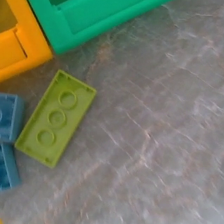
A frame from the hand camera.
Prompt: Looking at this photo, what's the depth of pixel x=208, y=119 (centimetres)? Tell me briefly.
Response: The range from the camera to pixel x=208, y=119 is 21.5 centimetres.

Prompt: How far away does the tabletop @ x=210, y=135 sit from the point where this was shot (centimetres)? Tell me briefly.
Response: The distance from the camera to the tabletop @ x=210, y=135 is 21.3 centimetres.

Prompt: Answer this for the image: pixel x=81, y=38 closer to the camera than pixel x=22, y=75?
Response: yes

